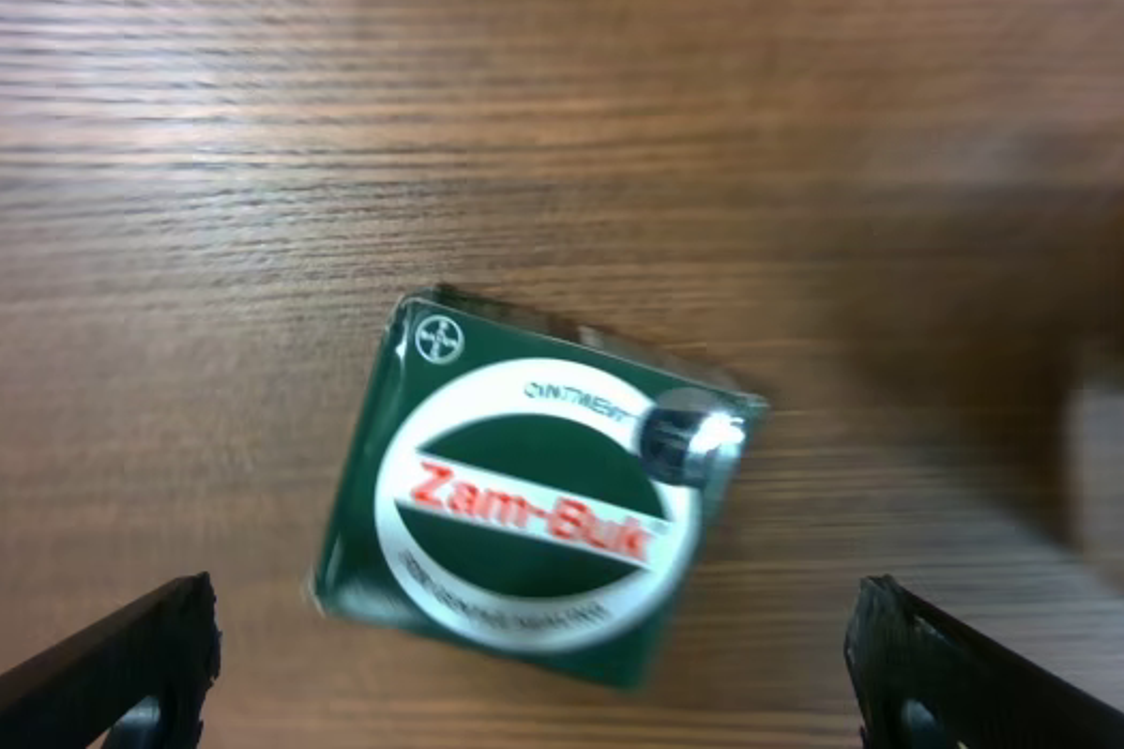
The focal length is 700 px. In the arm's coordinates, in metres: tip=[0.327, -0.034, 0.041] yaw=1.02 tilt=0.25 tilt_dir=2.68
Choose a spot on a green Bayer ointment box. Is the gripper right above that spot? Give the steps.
Green Bayer ointment box: pixel (551, 439)
Spot straight below the gripper: (535, 526)
Gap right in the image ≈ 0.003 m
Gap up in the image ≈ 0.016 m
Image right, in the arm's axes = (cos(yaw), sin(yaw)) = (cos(1.02), sin(1.02)) = (0.523, 0.852)
Image up, in the arm's axes = (-sin(yaw), cos(yaw)) = (-0.852, 0.523)
Move = gap right × image right + gap up × image up = 0.003 × (0.523, 0.852) + 0.016 × (-0.852, 0.523) = (-0.012, 0.011) m
New position = tip + move = (0.327, -0.034) + (-0.012, 0.011) = (0.315, -0.023) m
Length of the move = √((-0.012)² + 0.011²) = 0.016 m
Lined up (within 0.02 m)? 0.016 < 0.02, so yes
